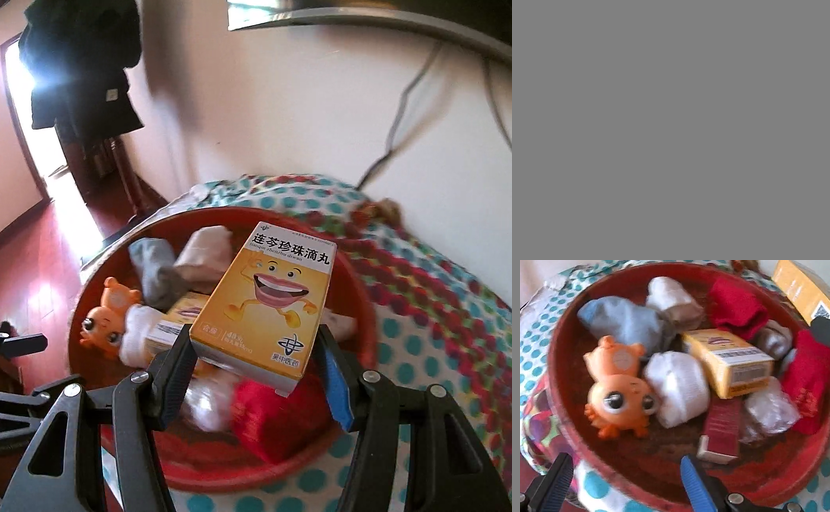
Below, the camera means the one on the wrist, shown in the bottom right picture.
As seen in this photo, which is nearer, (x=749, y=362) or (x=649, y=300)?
(x=749, y=362)

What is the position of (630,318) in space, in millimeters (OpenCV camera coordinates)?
(-41, -66, 195)

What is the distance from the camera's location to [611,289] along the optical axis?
0.25 m

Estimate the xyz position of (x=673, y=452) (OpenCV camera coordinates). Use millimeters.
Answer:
(0, 57, 178)

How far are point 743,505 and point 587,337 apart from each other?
22.9cm

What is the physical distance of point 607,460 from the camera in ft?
0.48

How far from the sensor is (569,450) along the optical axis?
0.532 feet

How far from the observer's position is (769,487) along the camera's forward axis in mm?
164

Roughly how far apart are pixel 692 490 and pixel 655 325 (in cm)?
14.9

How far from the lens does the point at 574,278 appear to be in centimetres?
49.7

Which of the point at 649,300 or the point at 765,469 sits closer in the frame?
the point at 765,469

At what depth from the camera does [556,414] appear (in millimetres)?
141

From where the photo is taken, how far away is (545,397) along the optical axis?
18.3 cm

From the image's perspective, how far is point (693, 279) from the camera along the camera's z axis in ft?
0.98

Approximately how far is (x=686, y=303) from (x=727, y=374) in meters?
0.10

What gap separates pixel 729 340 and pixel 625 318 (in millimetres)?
103

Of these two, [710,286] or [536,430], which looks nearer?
[536,430]

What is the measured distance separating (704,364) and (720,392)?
3.1 centimetres

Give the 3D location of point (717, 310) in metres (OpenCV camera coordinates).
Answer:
(0.055, -0.092, 0.248)

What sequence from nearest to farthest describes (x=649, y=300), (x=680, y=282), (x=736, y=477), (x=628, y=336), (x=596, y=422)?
1. (x=596, y=422)
2. (x=736, y=477)
3. (x=628, y=336)
4. (x=649, y=300)
5. (x=680, y=282)

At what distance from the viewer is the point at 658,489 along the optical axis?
0.15 meters

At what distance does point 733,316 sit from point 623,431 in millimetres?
170

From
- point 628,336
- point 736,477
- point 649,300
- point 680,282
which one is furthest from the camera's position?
point 680,282
